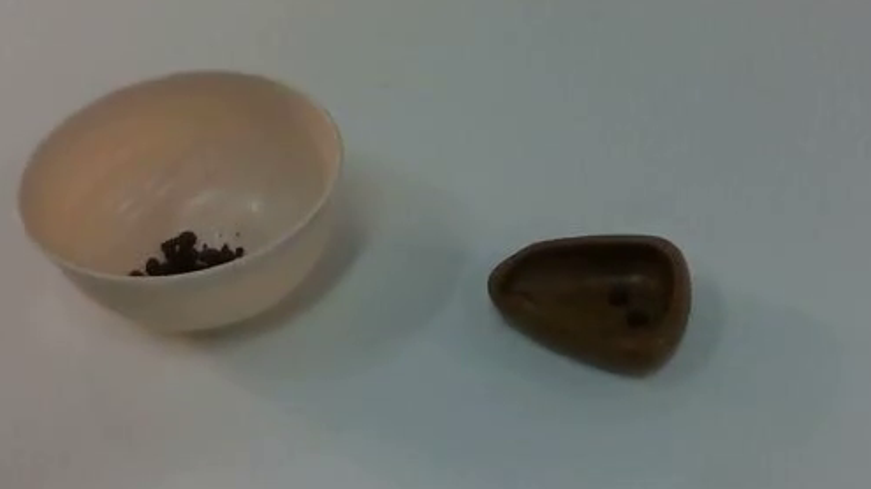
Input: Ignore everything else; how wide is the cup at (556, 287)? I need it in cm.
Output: 9.0
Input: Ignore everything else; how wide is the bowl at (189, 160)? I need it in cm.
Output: 13.9
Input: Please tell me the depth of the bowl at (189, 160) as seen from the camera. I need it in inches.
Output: 21.8
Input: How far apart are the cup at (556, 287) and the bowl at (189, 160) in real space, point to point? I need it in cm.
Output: 20.2
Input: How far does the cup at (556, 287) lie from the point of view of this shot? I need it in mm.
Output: 516
